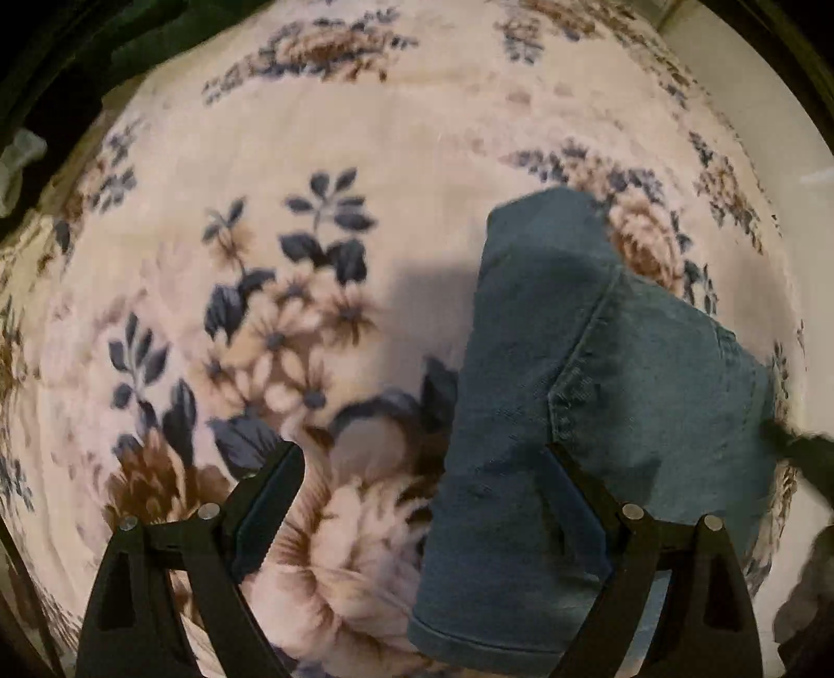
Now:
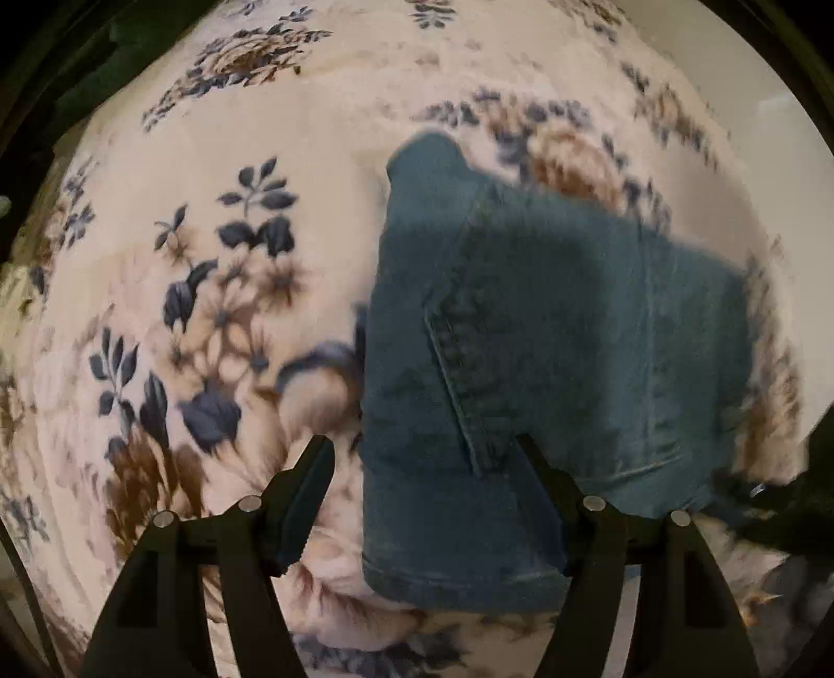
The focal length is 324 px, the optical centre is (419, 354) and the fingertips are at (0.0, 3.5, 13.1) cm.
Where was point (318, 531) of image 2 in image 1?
[349, 574]
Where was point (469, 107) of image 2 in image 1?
[558, 161]
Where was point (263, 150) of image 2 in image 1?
[339, 158]
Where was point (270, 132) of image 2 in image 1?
[348, 139]
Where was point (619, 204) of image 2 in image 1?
[678, 289]
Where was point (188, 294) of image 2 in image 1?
[238, 304]
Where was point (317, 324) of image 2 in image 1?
[383, 369]
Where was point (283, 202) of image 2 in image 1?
[359, 223]
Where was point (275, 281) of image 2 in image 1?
[342, 312]
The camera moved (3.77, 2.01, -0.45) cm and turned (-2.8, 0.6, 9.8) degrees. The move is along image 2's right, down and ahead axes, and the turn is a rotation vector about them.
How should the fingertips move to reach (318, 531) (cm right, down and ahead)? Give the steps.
Match in image 1: (349, 574)
Lens distortion: too large to triangulate
Depth ≈ 15.9 cm
Right of the camera ≈ -5.8 cm
Down from the camera ≈ 10.1 cm
From the fingertips = (right, down, depth) - fingertips = (-5.8, 10.1, 15.9) - (0.0, 3.5, 13.1) = (-5.8, 6.6, 2.8) cm
Between the fingers? no
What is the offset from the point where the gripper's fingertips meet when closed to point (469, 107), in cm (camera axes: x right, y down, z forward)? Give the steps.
Match in image 1: (558, 161)
Lens distortion: too large to triangulate
Depth ≈ 19.9 cm
Right of the camera ≈ 4.0 cm
Down from the camera ≈ -19.7 cm
From the fingertips = (right, down, depth) - fingertips = (4.0, -19.7, 19.9) - (0.0, 3.5, 13.1) = (4.0, -23.2, 6.8) cm
Between the fingers? no
